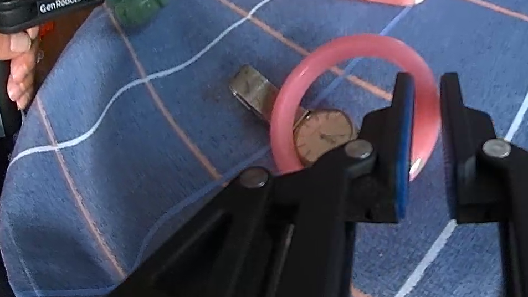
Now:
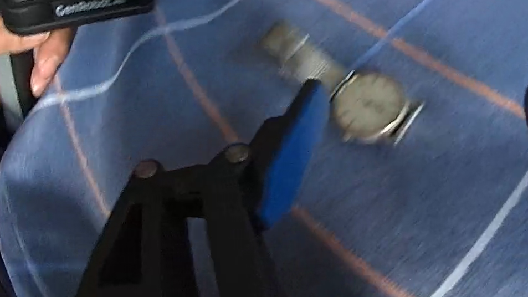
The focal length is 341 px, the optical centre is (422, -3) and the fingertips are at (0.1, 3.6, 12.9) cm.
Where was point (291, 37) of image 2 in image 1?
[254, 80]
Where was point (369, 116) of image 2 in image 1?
[323, 147]
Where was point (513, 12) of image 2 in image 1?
[459, 41]
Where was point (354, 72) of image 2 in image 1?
[312, 108]
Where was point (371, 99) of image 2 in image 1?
[325, 132]
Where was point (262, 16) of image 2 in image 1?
[231, 61]
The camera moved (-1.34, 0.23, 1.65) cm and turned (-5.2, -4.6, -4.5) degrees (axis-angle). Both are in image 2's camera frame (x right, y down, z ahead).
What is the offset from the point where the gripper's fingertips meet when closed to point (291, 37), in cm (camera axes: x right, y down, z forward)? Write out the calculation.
Match in image 1: (254, 80)
Lens distortion: too large to triangulate
Depth by eye ≈ 14.4 cm
Right of the camera ≈ -5.8 cm
Down from the camera ≈ 1.8 cm
Offset = (right, down, depth) - fingertips = (-5.8, 1.8, 14.4) - (0.1, 3.6, 12.9) = (-5.9, -1.8, 1.5) cm
Is that point where the fingertips would close? no
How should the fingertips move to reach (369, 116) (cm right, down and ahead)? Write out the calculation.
Match in image 1: (323, 147)
Lens distortion: too large to triangulate
Depth by eye ≈ 12.4 cm
Right of the camera ≈ -2.0 cm
Down from the camera ≈ 4.6 cm
Offset = (right, down, depth) - fingertips = (-2.0, 4.6, 12.4) - (0.1, 3.6, 12.9) = (-2.1, 1.0, -0.5) cm
Is that point where the fingertips would close? maybe
